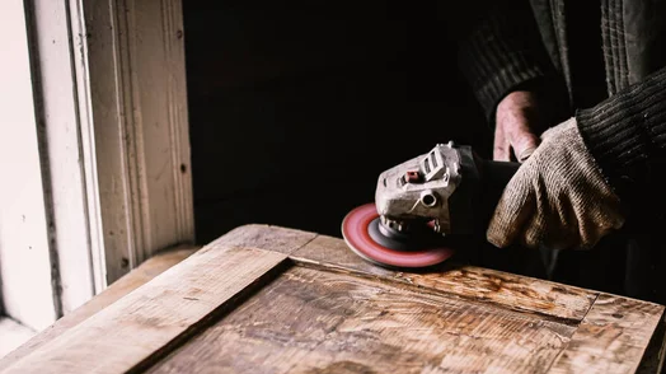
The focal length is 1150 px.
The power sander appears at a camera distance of 1.24 m.
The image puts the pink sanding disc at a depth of 1.29 m.
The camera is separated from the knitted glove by 1.26 m.
